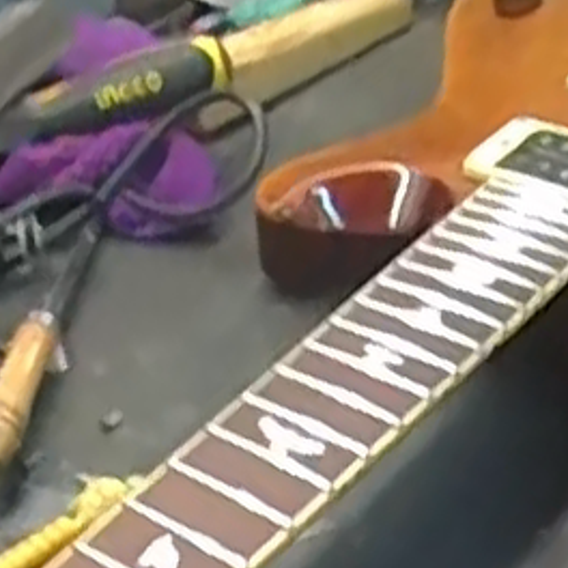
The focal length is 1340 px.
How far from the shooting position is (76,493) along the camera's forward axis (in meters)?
0.50

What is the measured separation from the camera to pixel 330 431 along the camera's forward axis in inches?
17.08

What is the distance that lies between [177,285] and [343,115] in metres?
0.17

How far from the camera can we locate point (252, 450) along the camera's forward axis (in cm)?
42.8

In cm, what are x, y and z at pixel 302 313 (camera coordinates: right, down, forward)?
(0.8, 1.3, 57.9)

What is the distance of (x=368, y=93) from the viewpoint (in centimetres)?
73.2

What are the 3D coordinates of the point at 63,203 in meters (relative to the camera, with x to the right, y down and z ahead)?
(-0.104, -0.038, 0.626)

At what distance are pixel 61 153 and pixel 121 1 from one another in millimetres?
201

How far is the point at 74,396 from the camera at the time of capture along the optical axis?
0.56 m

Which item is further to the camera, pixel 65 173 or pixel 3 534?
pixel 65 173

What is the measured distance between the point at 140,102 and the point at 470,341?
0.823 ft

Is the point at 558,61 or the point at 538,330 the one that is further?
the point at 558,61

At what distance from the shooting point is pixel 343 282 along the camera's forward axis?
1.875 feet

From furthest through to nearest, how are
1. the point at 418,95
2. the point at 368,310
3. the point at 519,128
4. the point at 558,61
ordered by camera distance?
the point at 418,95 → the point at 558,61 → the point at 519,128 → the point at 368,310

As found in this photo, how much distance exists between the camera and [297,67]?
28.22 inches

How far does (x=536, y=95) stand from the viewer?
2.011 ft

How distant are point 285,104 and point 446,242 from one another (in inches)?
9.20

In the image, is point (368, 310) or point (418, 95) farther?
point (418, 95)

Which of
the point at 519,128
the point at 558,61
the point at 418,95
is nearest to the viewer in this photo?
the point at 519,128

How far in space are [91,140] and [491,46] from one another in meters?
0.20

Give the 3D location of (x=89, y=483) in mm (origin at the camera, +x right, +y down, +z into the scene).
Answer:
(-73, 75, 497)

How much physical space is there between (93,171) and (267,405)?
0.765 feet

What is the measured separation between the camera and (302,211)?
1.852ft
